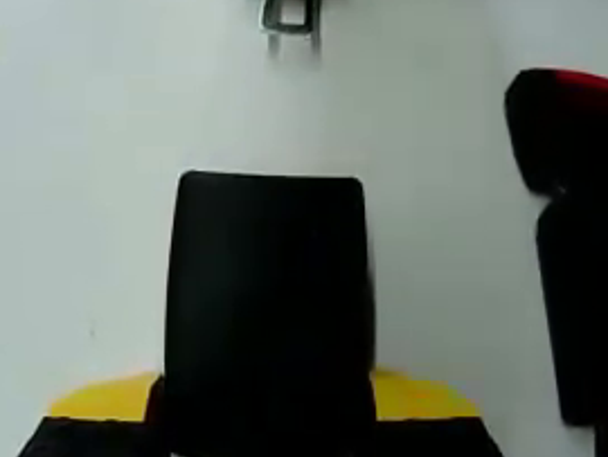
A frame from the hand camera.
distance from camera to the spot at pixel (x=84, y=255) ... 14 cm.
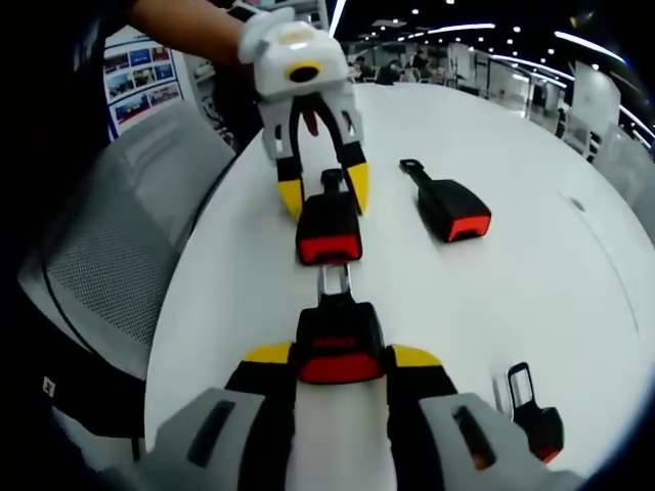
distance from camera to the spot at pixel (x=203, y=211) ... 27 cm.
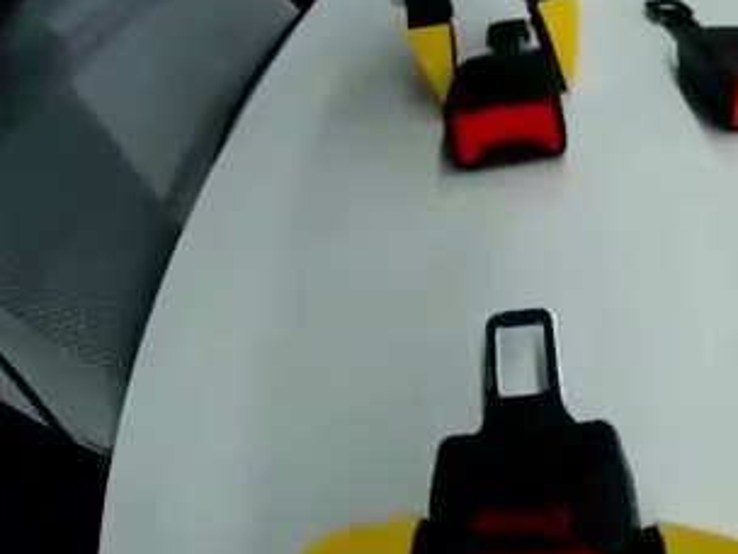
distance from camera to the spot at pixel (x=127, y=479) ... 19 cm.
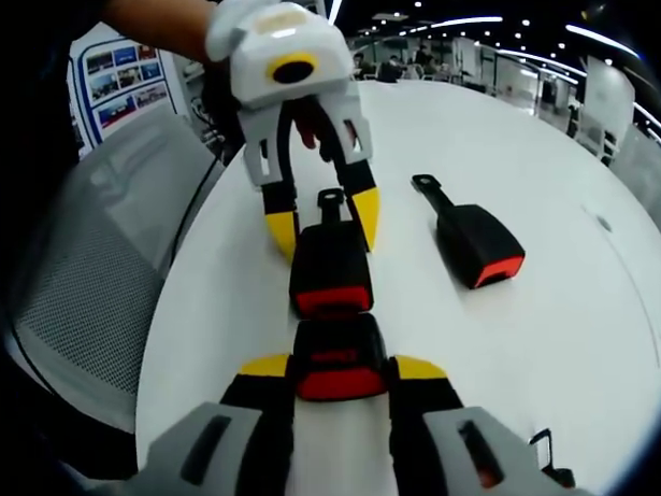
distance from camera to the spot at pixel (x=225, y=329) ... 15 cm.
